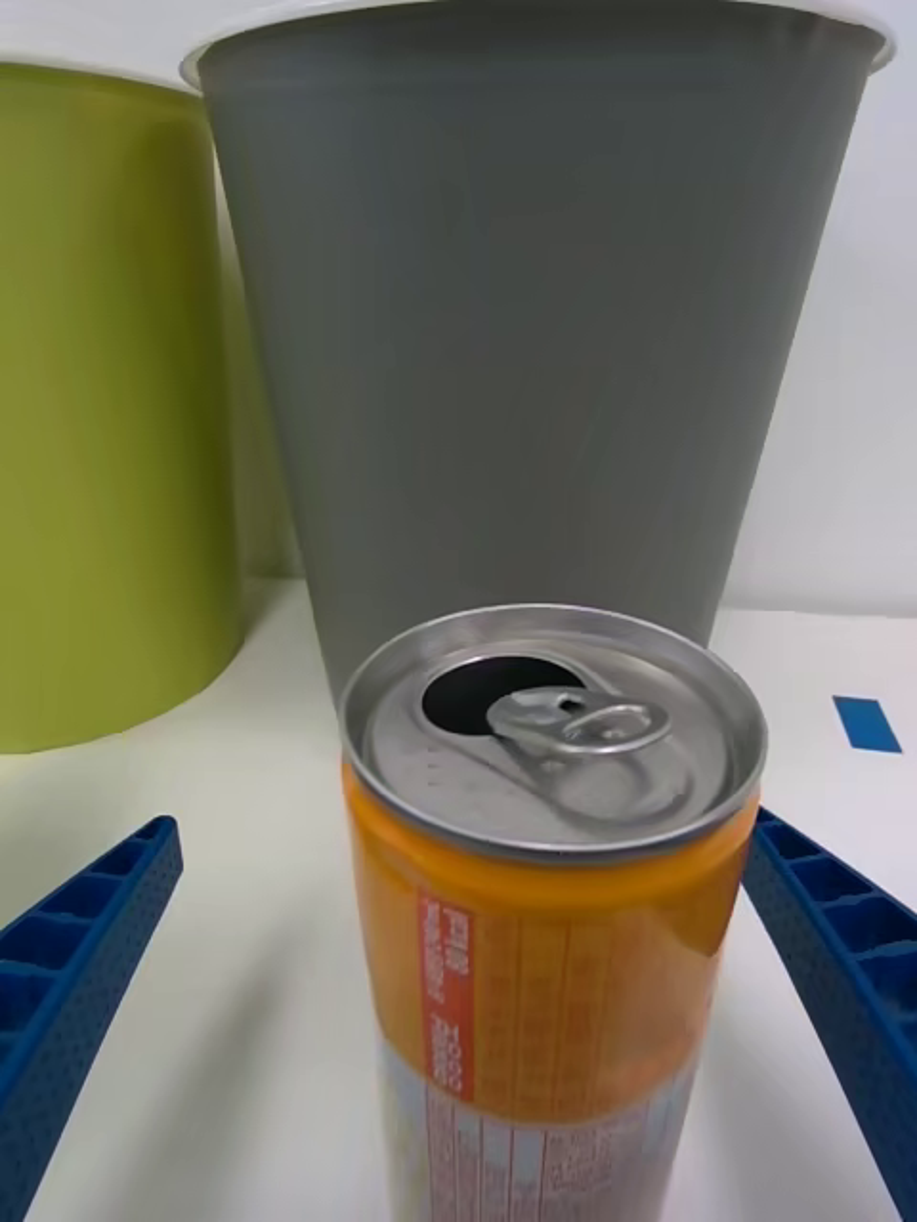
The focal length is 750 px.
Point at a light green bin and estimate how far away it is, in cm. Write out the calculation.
Location: (106, 382)
Endpoints: (121, 79), (121, 728)
Size in the image = 728 - 79 = 649 px
Physical size ≈ 22.9 cm
Depth = focal length * physical size / size in the image = 750 * 22.9 / 649 = 26.5 cm
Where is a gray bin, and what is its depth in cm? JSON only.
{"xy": [533, 327], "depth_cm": 18.4}
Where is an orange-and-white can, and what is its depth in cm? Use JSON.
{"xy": [551, 915], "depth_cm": 7.4}
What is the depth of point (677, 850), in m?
0.076
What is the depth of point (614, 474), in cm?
20.9
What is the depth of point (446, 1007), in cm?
8.6
